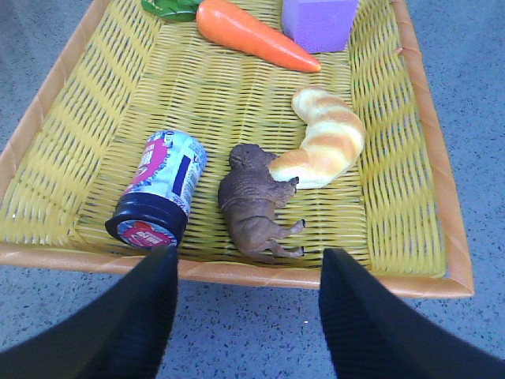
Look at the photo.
In distance from the camera, the small labelled bottle at 150,217 compared with the yellow basket at 134,74 is closer.
If the robot picked up the croissant at 330,149, it would carry it to the yellow basket at 134,74 by moving it to the left in the frame.
The vertical direction in the picture that takes the yellow basket at 134,74 to the croissant at 330,149 is down.
direction to move the yellow basket at 134,74 to reach the brown animal figurine at 249,197, left or right: right
If the robot picked up the croissant at 330,149, it would carry it to the small labelled bottle at 150,217 by moving it to the left in the frame.
